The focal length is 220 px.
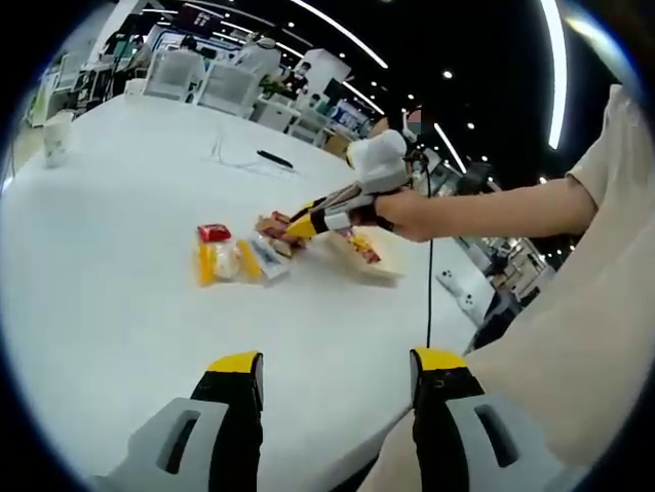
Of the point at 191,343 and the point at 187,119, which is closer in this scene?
the point at 191,343

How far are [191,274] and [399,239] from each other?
63.9 centimetres

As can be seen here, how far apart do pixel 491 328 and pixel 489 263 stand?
2.694 meters

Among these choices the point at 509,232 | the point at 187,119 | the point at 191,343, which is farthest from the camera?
the point at 187,119

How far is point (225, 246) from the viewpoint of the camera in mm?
238

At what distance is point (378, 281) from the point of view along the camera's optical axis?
41.9 cm

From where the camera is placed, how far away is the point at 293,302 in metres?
0.263

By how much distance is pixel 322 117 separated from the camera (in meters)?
2.808

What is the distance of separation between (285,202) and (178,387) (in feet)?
1.284

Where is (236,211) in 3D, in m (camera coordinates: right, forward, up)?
(-0.149, 0.334, 0.058)

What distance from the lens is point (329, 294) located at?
12.29 inches

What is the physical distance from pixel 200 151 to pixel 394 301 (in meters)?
0.540

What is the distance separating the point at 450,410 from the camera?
0.048 meters

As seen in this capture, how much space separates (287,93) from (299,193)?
149.01 inches

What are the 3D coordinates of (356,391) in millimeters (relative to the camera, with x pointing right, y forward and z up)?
(32, 206, -165)

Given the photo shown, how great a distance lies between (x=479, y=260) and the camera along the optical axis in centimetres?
425.3

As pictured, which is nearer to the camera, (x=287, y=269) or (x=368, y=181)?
(x=368, y=181)

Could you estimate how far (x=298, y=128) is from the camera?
2.727 metres

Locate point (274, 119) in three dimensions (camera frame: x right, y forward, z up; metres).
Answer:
(-0.696, 2.444, 1.648)

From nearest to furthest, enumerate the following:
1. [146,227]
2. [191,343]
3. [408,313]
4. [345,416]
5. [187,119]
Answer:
[191,343] → [345,416] → [146,227] → [408,313] → [187,119]

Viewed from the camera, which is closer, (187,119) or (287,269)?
(287,269)

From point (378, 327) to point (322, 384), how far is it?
0.485ft

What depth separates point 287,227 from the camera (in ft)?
1.045
